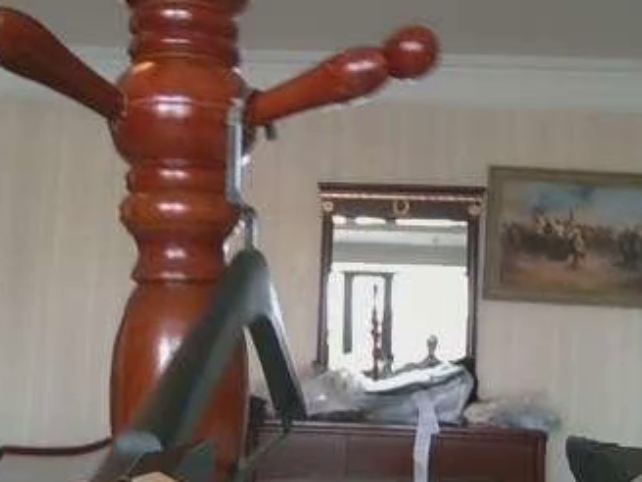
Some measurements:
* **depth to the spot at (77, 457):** 3.451 meters
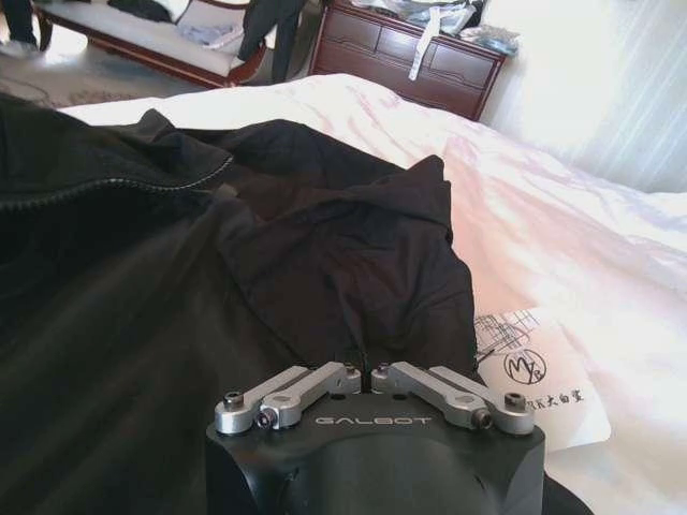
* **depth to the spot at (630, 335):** 0.383 meters
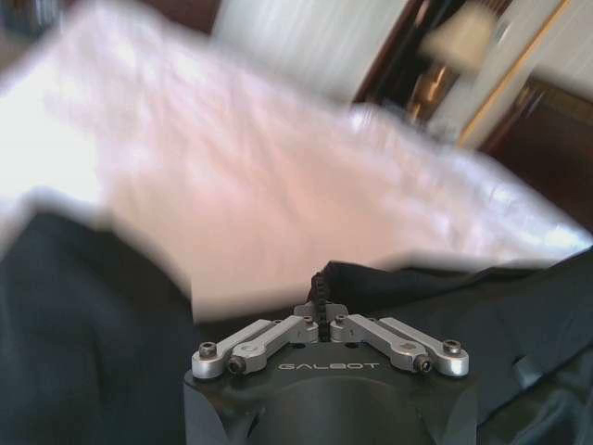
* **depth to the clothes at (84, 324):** 0.285 meters
